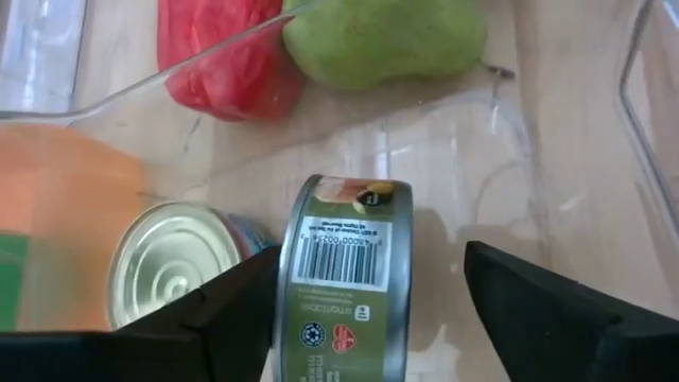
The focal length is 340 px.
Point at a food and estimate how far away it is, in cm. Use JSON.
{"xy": [362, 42], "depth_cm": 13.7}
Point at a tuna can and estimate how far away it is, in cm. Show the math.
Location: (345, 275)
Edge pixels: (279, 277), (410, 285)
Size in the image = sqrt((410 - 279)**2 + (285 - 277)**2) = 131 px
Physical size ~ 3.4 cm
Depth = focal length * physical size / size in the image = 340 * 3.4 / 131 = 8.8 cm
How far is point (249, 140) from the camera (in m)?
0.218
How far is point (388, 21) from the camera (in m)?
0.131
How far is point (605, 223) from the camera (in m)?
0.147
